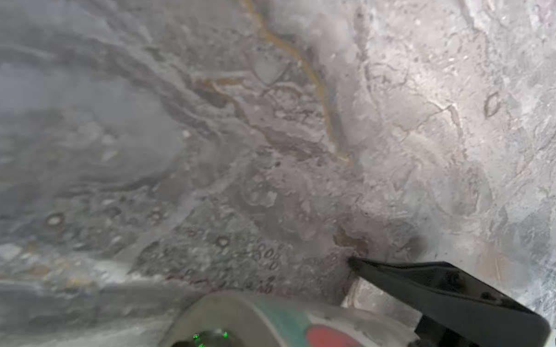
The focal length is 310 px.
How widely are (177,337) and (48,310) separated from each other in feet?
0.129

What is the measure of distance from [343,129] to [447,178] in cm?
7.9

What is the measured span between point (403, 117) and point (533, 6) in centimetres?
7.4

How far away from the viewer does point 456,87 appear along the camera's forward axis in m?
0.124

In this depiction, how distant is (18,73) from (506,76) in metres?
0.172

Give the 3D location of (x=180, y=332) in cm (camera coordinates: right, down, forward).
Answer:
(-3.4, 5.3, 11.1)

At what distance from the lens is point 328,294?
0.149 metres

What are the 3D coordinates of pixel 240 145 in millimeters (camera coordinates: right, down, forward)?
(-11, -8, 93)

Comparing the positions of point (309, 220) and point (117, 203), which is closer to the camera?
point (117, 203)

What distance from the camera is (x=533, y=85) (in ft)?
0.488

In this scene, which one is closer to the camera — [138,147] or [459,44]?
[138,147]

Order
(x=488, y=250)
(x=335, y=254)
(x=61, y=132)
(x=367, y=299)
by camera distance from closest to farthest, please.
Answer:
1. (x=61, y=132)
2. (x=335, y=254)
3. (x=367, y=299)
4. (x=488, y=250)

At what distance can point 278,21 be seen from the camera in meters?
0.082

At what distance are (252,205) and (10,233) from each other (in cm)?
6.1

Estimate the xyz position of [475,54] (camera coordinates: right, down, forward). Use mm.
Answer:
(80, -45, 120)

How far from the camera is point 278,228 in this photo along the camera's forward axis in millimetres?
114

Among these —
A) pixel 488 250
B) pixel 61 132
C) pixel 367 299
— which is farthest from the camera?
pixel 488 250

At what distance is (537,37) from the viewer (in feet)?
0.436

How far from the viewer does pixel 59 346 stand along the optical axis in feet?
0.317

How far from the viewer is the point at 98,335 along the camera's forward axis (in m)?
0.101

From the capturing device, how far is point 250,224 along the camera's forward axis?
0.108 metres

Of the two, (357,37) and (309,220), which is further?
(309,220)

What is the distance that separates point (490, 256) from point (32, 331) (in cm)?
27.0
